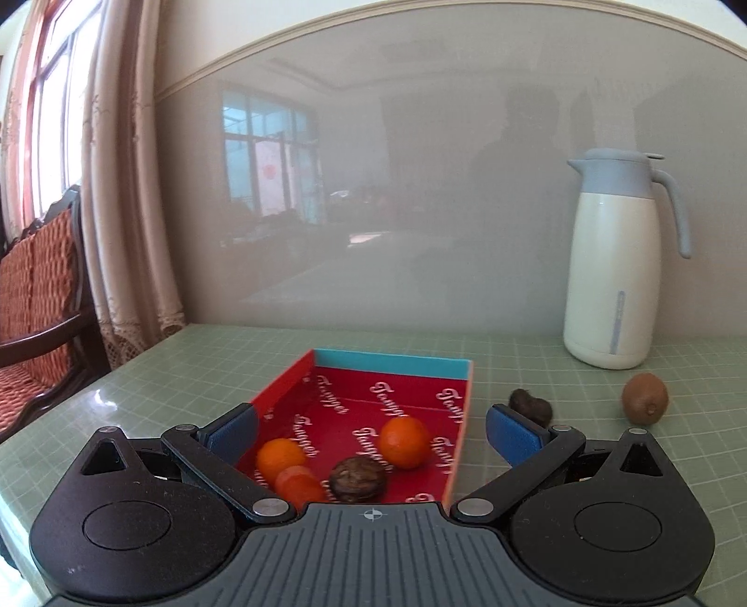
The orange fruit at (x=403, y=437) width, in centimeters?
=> roughly 3.9 centimeters
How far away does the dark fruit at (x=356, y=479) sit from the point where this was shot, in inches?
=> roughly 8.7 inches
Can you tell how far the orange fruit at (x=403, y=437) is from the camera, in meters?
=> roughly 0.249 meters
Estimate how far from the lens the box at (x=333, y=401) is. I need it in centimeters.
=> roughly 36.0 centimeters
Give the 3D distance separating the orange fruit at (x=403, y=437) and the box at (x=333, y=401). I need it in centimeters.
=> roughly 12.8 centimeters
